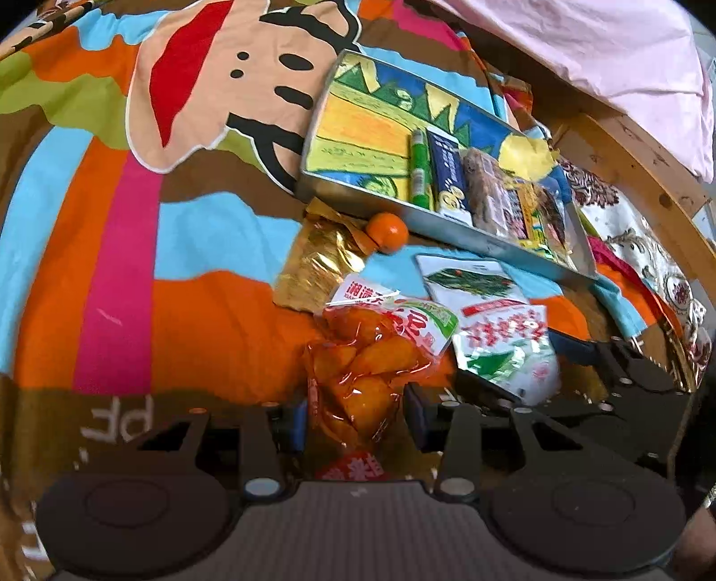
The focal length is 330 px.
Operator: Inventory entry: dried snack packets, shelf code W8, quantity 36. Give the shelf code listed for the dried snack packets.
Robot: W8
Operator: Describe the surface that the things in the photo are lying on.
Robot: They are lying on a colourful striped cloth with a large cartoon face on it.
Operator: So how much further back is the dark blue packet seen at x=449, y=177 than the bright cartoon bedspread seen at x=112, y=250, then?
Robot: About 7 in.
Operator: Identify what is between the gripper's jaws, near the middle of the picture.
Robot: It is a clear plastic packet of glossy orange pieces, with some printing on it.
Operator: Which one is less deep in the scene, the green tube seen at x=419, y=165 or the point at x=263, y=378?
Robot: The point at x=263, y=378.
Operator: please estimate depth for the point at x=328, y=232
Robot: About 9 in.
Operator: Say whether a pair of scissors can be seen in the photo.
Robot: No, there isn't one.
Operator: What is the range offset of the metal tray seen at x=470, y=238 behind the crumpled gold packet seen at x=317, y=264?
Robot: About 3 in.
